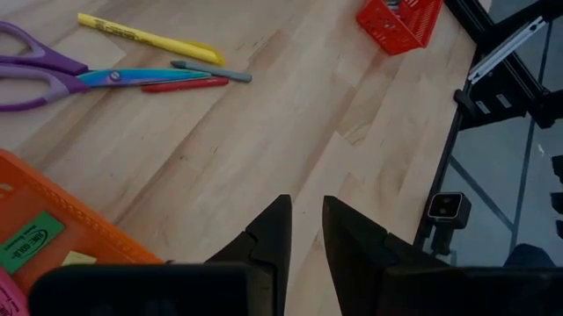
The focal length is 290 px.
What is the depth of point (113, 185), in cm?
25.0
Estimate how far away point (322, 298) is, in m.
0.328
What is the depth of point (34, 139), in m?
0.230
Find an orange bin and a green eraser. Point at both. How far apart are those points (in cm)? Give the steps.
Orange bin: at (53, 237), depth ≈ 21.8 cm
Green eraser: at (32, 241), depth ≈ 21.0 cm
Gap across the image ≈ 1.0 cm
Depth gap = 21.8 − 21.0 = 0.8 cm
Total distance = √(gap across the image² + depth gap²) = √(1.0² + 0.8²) = 1.3 cm
